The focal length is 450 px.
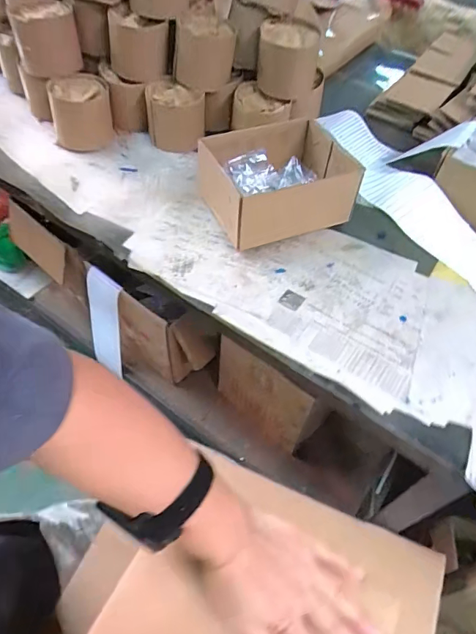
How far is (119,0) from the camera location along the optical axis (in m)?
0.683

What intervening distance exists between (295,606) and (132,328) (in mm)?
611

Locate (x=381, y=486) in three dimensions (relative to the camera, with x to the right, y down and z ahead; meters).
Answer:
(0.274, 0.322, 0.858)

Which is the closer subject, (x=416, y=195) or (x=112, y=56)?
(x=416, y=195)

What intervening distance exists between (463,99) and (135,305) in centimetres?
67.1

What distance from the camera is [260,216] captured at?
0.600 m

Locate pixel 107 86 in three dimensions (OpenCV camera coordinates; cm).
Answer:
(-20.8, -36.6, 71.6)

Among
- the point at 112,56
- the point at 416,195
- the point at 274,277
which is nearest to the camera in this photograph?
the point at 274,277

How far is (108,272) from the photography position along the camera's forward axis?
87.6 cm

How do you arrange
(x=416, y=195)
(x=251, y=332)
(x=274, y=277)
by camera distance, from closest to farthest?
(x=251, y=332) → (x=274, y=277) → (x=416, y=195)

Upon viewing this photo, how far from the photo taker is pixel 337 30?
2.981 feet

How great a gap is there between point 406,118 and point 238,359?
21.21 inches

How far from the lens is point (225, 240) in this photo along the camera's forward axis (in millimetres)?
638

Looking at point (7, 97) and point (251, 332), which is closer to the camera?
point (251, 332)

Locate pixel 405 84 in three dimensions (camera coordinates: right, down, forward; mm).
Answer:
(304, -422, 818)

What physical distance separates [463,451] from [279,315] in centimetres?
24.9

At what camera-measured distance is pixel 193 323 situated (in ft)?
2.648

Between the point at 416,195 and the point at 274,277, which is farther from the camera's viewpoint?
the point at 416,195

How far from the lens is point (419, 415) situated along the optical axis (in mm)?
492

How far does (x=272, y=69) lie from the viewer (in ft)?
2.332

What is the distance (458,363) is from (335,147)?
13.59 inches

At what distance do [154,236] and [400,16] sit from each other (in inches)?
48.09

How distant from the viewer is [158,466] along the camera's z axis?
0.999 feet
